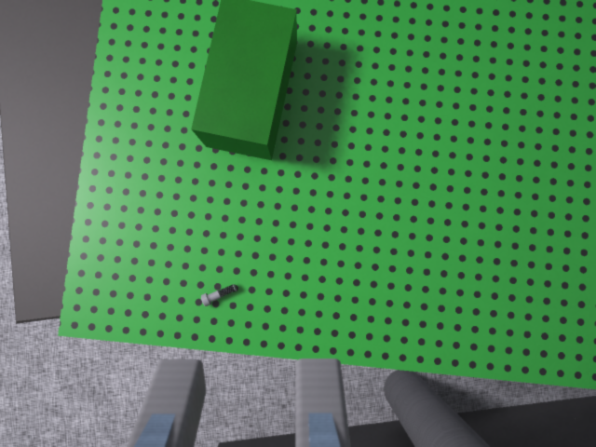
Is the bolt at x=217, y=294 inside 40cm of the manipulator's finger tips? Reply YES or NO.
YES
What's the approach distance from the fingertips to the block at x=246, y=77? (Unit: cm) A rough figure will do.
25cm
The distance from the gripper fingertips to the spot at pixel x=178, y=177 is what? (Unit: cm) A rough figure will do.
27cm
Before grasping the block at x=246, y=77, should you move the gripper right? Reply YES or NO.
NO
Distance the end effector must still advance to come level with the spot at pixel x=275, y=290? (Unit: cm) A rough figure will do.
21cm
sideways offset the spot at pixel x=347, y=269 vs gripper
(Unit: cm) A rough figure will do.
5cm right
